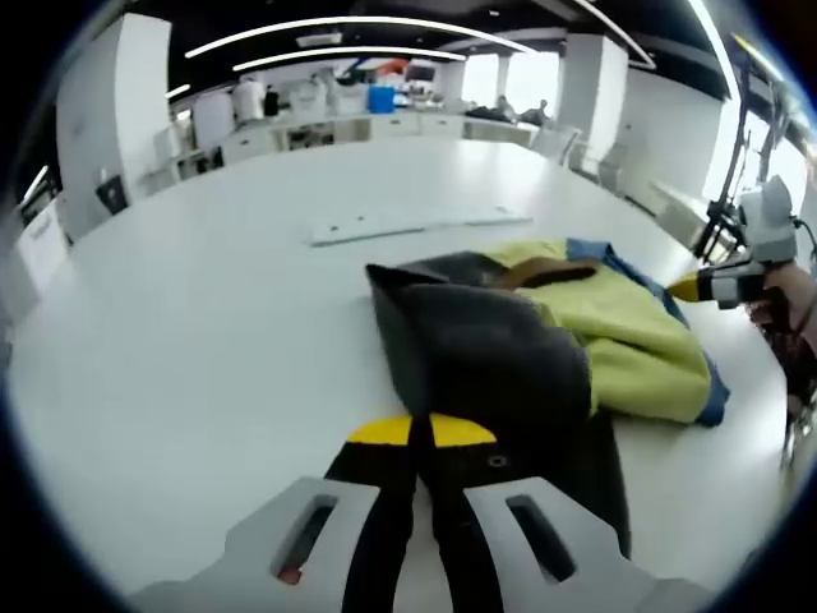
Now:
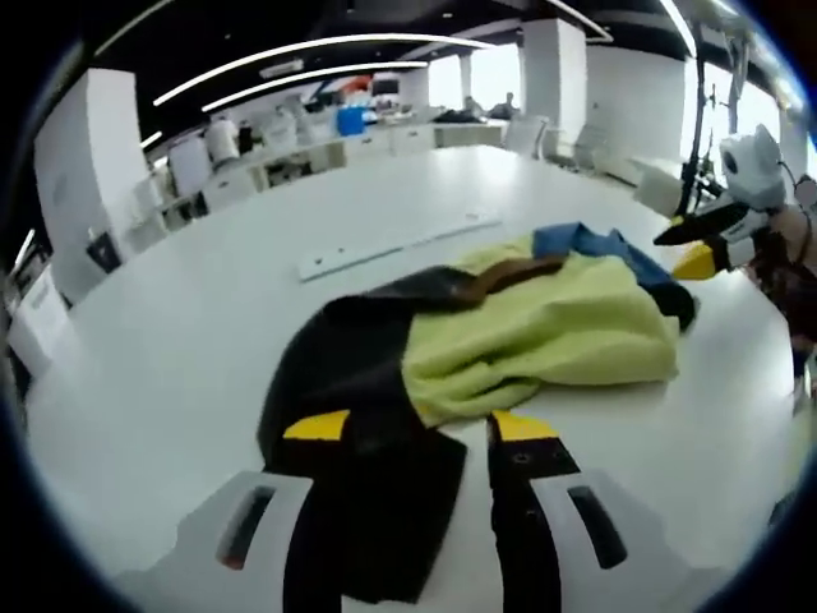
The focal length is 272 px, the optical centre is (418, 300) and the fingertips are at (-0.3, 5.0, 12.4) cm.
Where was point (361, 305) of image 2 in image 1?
[395, 279]
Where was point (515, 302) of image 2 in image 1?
[552, 300]
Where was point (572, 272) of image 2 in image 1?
[601, 283]
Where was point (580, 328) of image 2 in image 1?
[616, 343]
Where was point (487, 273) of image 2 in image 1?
[519, 267]
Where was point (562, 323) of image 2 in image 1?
[600, 334]
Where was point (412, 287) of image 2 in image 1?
[443, 269]
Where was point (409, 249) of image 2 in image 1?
[430, 231]
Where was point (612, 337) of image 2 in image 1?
[651, 363]
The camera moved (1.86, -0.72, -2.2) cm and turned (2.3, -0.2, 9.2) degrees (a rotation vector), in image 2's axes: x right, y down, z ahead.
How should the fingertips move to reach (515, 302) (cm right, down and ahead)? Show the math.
In image 1: (552, 300)
Lens distortion: too large to triangulate
Estimated depth: about 23.3 cm
Right of the camera: about 8.7 cm
Down from the camera: about 0.1 cm
From the fingertips = (right, down, depth) - fingertips = (8.7, 0.1, 23.3) - (-0.3, 5.0, 12.4) = (9.0, -4.9, 10.9) cm
Would closing now pinch that exact spot? no
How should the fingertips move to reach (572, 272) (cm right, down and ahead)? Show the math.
In image 1: (601, 283)
Lens distortion: too large to triangulate
Estimated depth: about 25.8 cm
Right of the camera: about 16.6 cm
Down from the camera: about -3.0 cm
From the fingertips = (right, down, depth) - fingertips = (16.6, -3.0, 25.8) - (-0.3, 5.0, 12.4) = (16.9, -8.0, 13.4) cm
Would closing now pinch that exact spot? no
